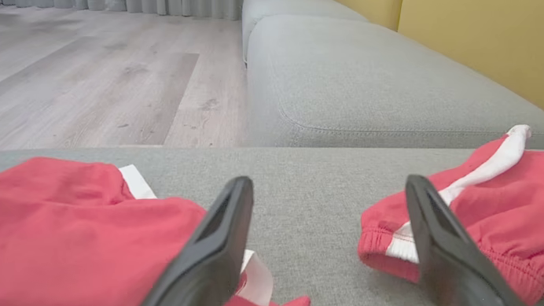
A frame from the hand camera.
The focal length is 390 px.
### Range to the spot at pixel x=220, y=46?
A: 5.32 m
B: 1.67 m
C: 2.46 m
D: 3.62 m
C

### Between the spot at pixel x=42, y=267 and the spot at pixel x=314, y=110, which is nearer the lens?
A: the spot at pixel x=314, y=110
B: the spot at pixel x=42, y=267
B

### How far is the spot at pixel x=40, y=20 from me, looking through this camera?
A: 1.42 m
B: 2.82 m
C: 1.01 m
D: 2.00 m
B

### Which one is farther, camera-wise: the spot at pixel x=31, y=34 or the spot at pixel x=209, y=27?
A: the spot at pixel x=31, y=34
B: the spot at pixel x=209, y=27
B

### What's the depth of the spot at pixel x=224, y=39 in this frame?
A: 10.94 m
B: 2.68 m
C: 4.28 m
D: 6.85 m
B

